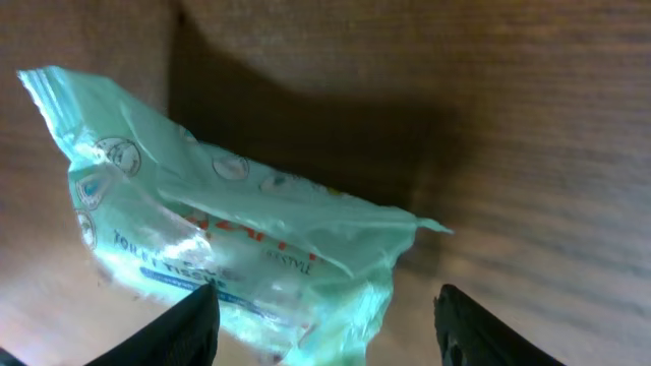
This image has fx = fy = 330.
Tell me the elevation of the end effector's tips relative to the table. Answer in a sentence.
The tips are 2.7 cm up.
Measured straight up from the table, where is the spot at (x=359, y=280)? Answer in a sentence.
Its height is 2.2 cm.
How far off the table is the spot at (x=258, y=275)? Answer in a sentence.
Its height is 3.2 cm.
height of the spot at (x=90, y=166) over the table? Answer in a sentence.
It's 3.5 cm up.
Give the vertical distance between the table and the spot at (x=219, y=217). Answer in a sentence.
It's 3.0 cm up.
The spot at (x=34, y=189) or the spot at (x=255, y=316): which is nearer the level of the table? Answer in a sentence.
The spot at (x=34, y=189) is lower.
